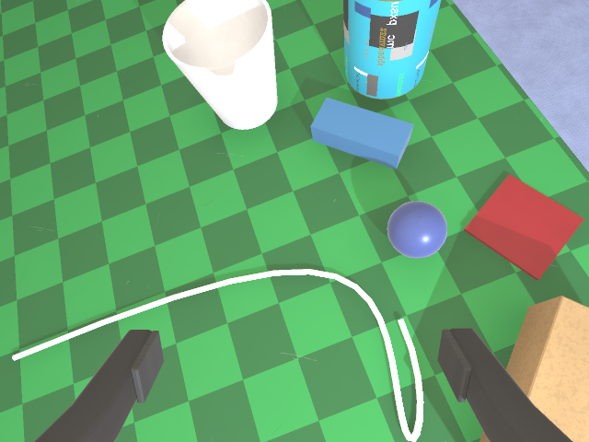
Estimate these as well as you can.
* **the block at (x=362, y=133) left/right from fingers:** right: 2.1 inches
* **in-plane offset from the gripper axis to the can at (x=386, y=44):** right: 2.7 inches, up: 3.8 inches
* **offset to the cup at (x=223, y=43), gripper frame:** left: 2.7 inches, up: 4.0 inches, forward: 11.3 inches
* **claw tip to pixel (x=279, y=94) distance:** 12.1 inches
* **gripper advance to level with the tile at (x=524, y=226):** 7.0 inches
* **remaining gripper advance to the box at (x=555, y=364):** 3.2 inches
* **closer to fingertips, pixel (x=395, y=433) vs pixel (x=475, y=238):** pixel (x=395, y=433)
